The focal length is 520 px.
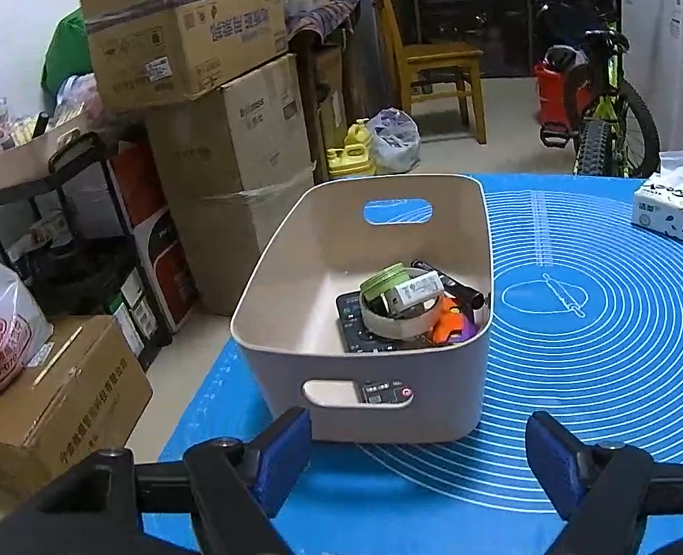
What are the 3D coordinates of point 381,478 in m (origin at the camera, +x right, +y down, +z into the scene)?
(0.028, 0.159, 0.386)

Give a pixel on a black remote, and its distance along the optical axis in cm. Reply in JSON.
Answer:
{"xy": [356, 329], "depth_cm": 51.0}

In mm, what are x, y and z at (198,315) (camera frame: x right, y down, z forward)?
(-418, 105, 1458)

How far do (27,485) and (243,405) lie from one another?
0.744m

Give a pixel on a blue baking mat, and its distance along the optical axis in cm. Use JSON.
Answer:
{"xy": [662, 343], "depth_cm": 43.9}

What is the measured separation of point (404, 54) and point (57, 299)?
163.8cm

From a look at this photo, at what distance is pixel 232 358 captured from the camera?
54.9 cm

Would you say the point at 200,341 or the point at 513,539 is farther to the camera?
the point at 200,341

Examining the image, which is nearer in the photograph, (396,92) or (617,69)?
(617,69)

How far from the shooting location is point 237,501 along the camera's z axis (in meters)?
0.077

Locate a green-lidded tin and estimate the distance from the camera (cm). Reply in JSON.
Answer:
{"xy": [388, 279], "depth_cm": 48.6}

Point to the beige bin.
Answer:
[366, 398]

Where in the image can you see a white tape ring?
[401, 322]

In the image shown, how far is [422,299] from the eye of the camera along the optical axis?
47.5 centimetres

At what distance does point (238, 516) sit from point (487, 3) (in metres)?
3.467

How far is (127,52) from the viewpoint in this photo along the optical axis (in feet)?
3.118

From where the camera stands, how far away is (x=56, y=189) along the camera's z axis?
3.107 feet

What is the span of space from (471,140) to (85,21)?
179.5 cm

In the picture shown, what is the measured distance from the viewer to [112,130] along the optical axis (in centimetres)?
115.2

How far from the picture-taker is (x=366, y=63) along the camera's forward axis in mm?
2258

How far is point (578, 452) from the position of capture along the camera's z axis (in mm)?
93

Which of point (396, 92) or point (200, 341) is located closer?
point (200, 341)

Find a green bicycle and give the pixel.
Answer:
[607,122]
